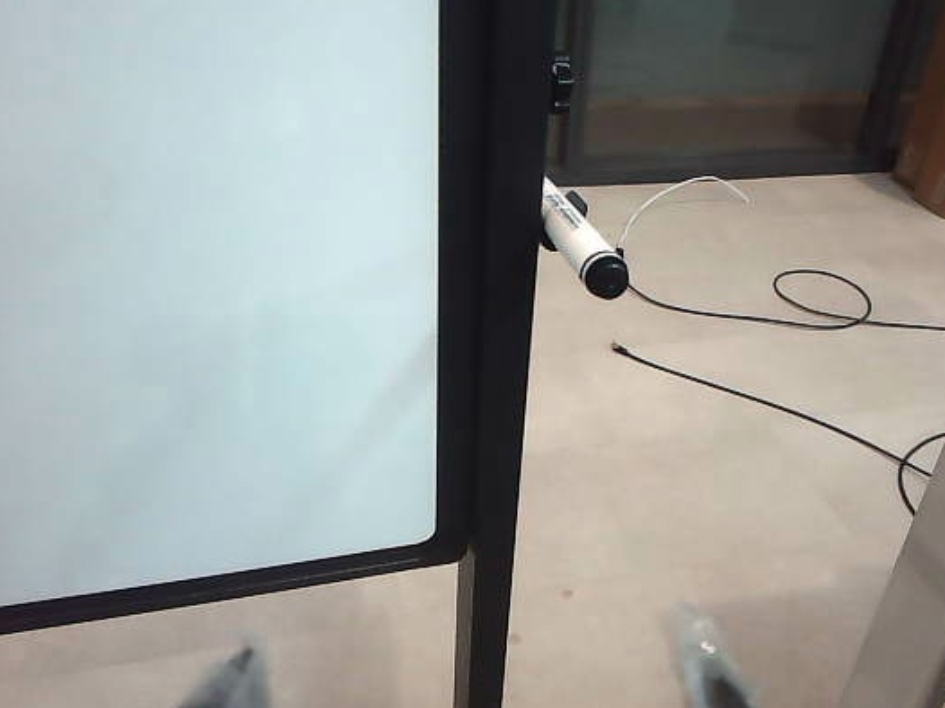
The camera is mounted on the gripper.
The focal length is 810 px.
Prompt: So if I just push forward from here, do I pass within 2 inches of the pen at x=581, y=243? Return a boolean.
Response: true

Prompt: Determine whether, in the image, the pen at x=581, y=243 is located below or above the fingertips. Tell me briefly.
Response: In the image, the pen at x=581, y=243 is above the fingertips.

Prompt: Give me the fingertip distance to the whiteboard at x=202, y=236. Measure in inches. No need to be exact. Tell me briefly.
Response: 9 inches away.

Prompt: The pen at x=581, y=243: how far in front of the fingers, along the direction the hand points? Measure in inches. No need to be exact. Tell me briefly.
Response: Roughly 7 inches ahead of the tips.

